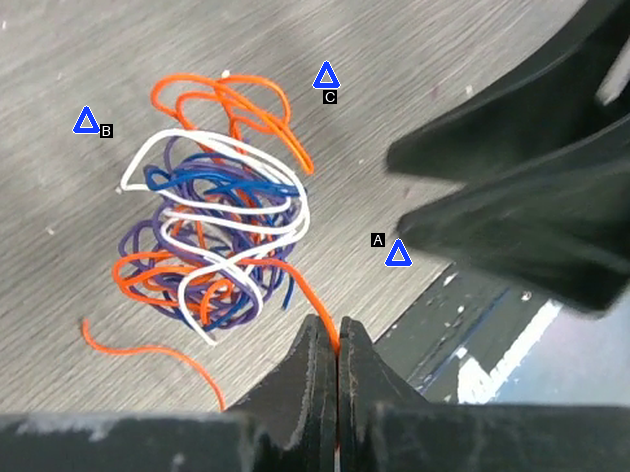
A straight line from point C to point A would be 12.4 centimeters long.
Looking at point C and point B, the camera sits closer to point B.
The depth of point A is 34.4 centimeters.
